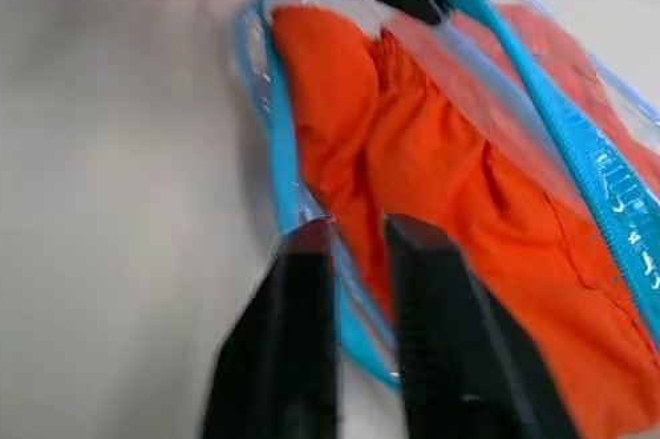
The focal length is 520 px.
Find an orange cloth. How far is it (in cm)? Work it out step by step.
Location: (384, 142)
Edges: (288, 82), (655, 424)
Size in the image = √((655 - 288)² + (424 - 82)²) = 502 px
Physical size ≈ 16.4 cm
Depth = focal length · physical size / size in the image = 520 · 16.4 / 502 = 17.0 cm
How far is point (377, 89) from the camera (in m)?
0.200
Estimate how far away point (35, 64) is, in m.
0.201
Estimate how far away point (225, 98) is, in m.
0.215
